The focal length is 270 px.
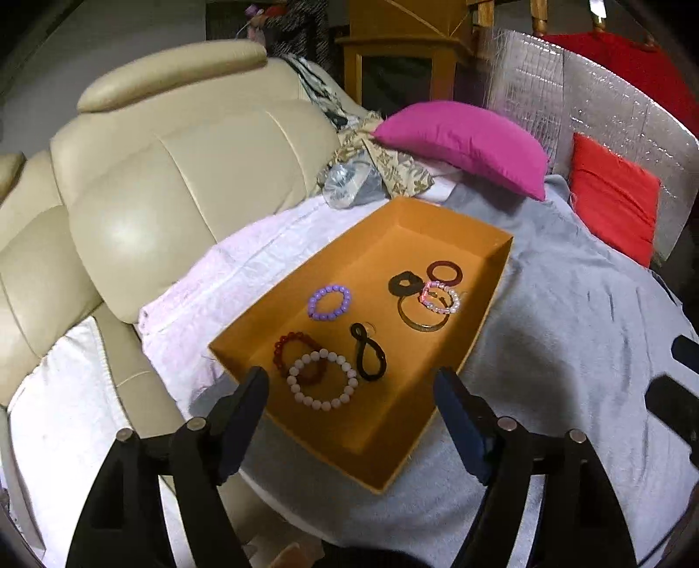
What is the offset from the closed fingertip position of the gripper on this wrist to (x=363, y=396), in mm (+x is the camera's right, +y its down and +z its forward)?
(14, 57, 116)

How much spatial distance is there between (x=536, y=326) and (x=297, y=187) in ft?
1.679

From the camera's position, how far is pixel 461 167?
0.480m

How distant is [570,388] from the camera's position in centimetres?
22.8

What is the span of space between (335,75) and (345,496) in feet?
3.852

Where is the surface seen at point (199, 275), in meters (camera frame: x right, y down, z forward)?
(-0.240, -0.040, 0.384)

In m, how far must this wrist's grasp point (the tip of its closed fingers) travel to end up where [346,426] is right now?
0.126

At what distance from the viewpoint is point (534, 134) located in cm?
67.3

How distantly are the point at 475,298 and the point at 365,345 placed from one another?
16.0cm

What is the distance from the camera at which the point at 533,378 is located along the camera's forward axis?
9.52 inches

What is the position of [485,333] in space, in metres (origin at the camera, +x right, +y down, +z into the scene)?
(0.159, 0.038, 0.283)

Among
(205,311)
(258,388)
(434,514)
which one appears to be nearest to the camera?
(258,388)

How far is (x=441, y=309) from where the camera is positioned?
1.009 ft

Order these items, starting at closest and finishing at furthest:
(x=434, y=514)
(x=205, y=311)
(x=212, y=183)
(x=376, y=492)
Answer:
(x=376, y=492) → (x=434, y=514) → (x=205, y=311) → (x=212, y=183)

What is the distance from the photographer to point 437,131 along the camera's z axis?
0.448 metres

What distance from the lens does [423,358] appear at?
0.271 meters

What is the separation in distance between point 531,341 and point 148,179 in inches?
24.49

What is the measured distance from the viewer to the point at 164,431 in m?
0.234

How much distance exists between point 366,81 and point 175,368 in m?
1.120

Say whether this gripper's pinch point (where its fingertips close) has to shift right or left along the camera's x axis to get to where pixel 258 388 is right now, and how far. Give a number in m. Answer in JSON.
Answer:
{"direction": "left", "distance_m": 0.036}

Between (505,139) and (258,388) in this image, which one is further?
(505,139)

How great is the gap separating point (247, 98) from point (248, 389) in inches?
26.78

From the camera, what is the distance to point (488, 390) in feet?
0.775

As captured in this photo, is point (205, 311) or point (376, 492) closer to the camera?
point (376, 492)

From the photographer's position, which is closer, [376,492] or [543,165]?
[376,492]

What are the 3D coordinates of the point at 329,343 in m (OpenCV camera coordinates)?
(-0.021, 0.047, 0.290)

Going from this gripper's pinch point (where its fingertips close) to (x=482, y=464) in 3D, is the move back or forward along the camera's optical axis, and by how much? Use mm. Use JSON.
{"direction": "back", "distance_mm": 69}
